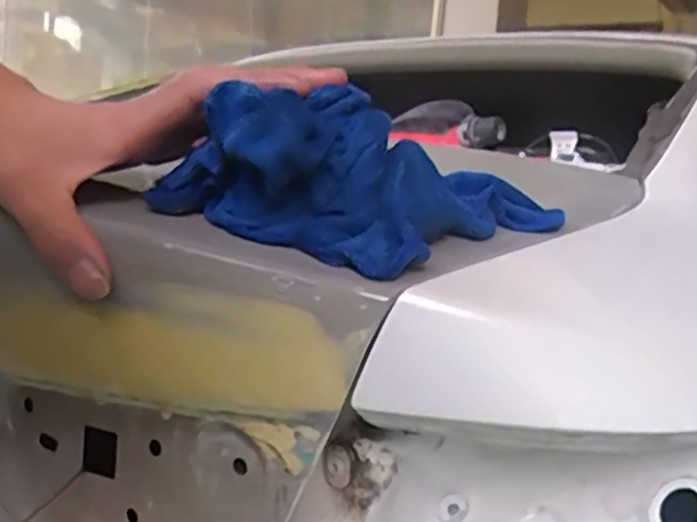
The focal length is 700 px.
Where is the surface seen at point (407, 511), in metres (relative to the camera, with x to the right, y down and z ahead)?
(0.031, 0.129, 0.361)

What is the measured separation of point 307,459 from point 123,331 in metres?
0.101

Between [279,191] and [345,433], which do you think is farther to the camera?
[345,433]

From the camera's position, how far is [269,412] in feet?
1.011

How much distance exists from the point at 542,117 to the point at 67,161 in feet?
3.593

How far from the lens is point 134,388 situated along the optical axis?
32.7 centimetres

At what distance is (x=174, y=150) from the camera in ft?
1.282

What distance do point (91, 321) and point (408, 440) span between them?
16.1 cm

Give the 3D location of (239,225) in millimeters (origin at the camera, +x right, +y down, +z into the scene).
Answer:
(-49, -16, 314)

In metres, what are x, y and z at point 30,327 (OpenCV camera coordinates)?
(-0.155, 0.032, 0.340)

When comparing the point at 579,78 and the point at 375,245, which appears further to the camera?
the point at 579,78

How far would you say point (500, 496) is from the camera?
40.0 cm

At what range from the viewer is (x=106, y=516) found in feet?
1.234

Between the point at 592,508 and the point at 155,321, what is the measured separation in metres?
0.285

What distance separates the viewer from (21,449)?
1.316 ft

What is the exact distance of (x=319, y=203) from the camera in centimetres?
29.8

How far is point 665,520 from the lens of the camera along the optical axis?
43.2 cm

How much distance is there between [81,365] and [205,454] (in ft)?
0.246

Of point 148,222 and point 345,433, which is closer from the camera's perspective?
point 148,222

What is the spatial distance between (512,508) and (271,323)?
0.206 metres

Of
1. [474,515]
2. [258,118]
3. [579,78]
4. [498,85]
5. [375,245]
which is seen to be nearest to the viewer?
[258,118]

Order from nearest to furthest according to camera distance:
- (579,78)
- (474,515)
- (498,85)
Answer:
1. (474,515)
2. (579,78)
3. (498,85)

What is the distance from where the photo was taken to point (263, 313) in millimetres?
295
